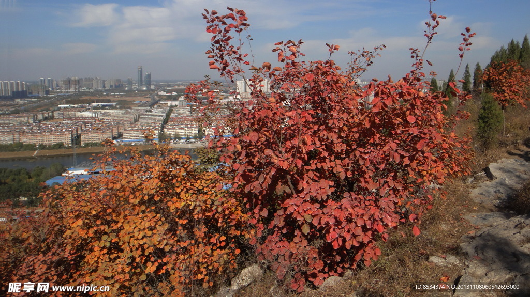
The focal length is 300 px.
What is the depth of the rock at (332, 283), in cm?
367.6
